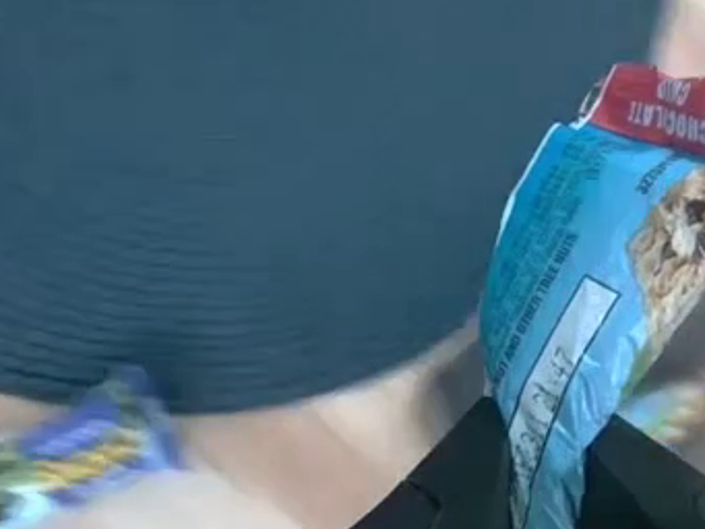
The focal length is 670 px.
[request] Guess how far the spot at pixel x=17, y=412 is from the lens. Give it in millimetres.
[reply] 246 millimetres
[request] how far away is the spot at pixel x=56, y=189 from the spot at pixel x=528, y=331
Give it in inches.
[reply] 7.8 inches
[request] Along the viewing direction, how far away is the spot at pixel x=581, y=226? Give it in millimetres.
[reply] 84 millimetres
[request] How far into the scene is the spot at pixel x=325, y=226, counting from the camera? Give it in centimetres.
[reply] 26.3 centimetres
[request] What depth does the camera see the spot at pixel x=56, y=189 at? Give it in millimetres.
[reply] 242 millimetres
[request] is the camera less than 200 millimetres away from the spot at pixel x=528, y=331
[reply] yes
